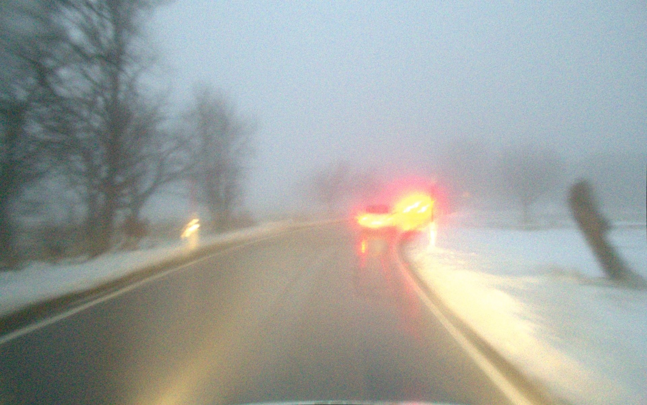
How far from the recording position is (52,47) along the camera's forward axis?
8.36 m

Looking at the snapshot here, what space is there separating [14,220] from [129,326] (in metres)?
9.72

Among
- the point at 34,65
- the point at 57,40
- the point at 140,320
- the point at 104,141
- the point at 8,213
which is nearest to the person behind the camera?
the point at 140,320

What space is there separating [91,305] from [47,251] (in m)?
10.0

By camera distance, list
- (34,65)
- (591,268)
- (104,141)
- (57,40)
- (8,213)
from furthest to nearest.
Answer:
(104,141) → (8,213) → (591,268) → (34,65) → (57,40)

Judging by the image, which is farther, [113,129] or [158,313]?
[113,129]

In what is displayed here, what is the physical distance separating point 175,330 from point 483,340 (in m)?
3.66

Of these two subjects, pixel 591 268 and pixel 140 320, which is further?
pixel 591 268

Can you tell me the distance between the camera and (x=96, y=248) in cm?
1533

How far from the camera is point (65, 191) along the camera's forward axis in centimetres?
1758

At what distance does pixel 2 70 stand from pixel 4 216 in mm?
8665

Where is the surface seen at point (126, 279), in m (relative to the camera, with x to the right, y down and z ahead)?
(-3.81, 1.44, 10.24)

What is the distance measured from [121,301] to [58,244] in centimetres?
1101

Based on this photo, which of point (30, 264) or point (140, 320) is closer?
point (140, 320)

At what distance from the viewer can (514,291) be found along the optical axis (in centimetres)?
856

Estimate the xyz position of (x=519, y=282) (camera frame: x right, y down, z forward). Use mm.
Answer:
(3345, 1389, 9522)

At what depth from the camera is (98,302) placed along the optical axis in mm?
7967

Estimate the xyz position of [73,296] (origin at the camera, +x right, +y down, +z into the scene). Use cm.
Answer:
(-400, 145, 854)

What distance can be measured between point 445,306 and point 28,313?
19.1ft

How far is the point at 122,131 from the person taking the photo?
51.2 ft

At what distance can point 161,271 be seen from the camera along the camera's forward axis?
1140cm

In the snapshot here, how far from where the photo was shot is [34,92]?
9244 millimetres

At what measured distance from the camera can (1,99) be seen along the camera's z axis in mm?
8363
